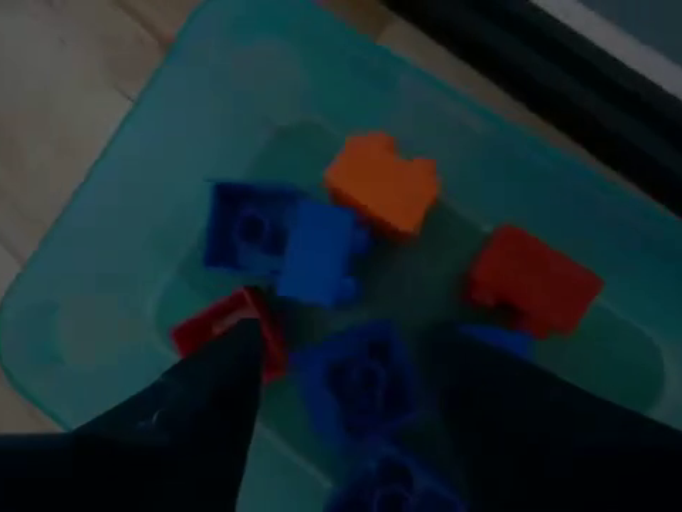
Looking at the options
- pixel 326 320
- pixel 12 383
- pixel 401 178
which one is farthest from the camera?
pixel 12 383

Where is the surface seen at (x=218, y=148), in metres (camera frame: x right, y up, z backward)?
(-0.050, 0.043, -0.182)

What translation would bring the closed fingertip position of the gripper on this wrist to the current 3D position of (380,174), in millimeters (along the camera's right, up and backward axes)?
(10, 44, -33)

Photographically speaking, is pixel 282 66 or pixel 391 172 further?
pixel 282 66

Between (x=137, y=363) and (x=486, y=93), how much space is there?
0.169 m

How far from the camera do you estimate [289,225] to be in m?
0.146

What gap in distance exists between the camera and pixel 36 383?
7.25 inches

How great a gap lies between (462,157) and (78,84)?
167 mm

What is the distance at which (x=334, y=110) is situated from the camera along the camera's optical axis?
17.9cm

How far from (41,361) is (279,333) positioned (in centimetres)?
10.9

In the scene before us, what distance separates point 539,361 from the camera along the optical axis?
0.161m

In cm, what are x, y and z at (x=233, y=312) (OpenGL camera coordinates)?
(-3.6, -1.9, -15.1)

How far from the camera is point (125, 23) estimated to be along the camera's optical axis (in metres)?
0.195

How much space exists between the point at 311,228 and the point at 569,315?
77 millimetres

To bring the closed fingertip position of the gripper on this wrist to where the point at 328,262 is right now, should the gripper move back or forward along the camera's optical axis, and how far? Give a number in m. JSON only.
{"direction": "forward", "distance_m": 0.032}

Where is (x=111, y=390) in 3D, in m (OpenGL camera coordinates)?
(-0.093, -0.054, -0.178)

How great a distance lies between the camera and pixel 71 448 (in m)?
0.034

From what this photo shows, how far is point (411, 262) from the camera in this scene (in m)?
0.167

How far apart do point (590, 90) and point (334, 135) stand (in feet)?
0.284

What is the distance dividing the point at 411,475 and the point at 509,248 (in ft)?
0.248

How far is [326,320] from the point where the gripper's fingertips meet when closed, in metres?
0.057

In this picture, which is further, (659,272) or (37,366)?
(37,366)

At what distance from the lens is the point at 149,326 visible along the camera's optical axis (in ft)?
0.585

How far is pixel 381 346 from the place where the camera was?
15.1 centimetres

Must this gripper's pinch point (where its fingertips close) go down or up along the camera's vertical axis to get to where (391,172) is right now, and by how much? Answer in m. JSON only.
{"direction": "up", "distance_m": 0.044}

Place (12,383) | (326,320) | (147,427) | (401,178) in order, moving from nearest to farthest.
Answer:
(147,427) < (401,178) < (326,320) < (12,383)

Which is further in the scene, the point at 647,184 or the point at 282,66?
the point at 282,66
